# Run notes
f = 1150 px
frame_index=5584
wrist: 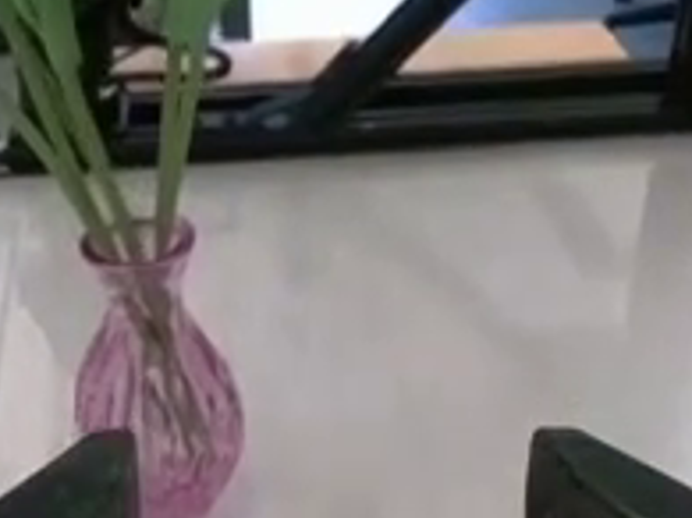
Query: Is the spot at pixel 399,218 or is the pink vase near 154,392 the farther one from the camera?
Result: the spot at pixel 399,218
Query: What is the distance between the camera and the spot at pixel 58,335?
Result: Roughly 50.9 centimetres.
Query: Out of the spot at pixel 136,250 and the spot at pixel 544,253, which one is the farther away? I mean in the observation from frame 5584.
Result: My answer is the spot at pixel 544,253.
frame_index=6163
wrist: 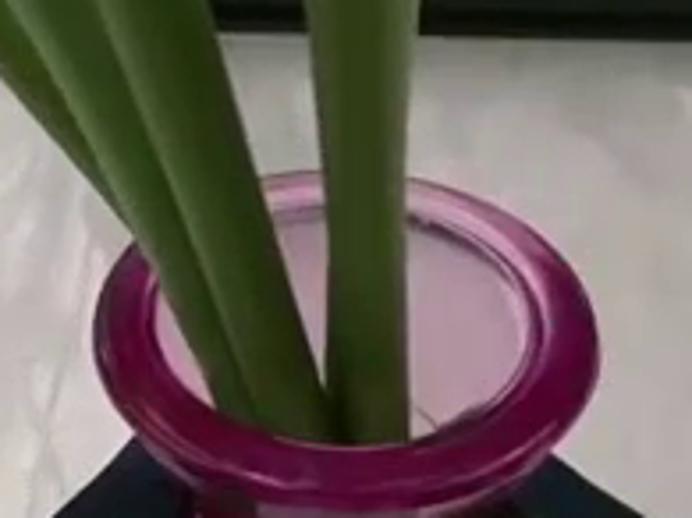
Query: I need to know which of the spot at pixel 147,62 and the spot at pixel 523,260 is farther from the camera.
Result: I'd go with the spot at pixel 523,260.
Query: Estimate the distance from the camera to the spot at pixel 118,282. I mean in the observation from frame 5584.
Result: It's roughly 36.3 centimetres from the lens.
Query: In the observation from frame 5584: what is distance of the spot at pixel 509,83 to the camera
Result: Approximately 69.6 centimetres.
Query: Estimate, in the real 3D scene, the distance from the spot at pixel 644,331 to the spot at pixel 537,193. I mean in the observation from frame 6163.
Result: Somewhere around 5.3 centimetres.
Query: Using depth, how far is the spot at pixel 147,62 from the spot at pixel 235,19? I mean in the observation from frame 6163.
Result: I'd say 29.9 centimetres.
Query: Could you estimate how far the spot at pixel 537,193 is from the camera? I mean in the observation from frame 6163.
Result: The depth is 30.4 centimetres.
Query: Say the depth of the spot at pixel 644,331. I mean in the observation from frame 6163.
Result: 26.7 centimetres.
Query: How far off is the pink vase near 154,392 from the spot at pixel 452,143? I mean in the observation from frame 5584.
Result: It's about 32.7 centimetres.
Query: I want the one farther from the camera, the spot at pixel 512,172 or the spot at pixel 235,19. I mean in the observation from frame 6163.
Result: The spot at pixel 235,19 is deeper.
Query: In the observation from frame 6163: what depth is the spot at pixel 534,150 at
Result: The depth is 32.0 centimetres.
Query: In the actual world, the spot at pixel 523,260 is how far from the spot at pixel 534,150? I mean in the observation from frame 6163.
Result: Looks like 22.8 centimetres.
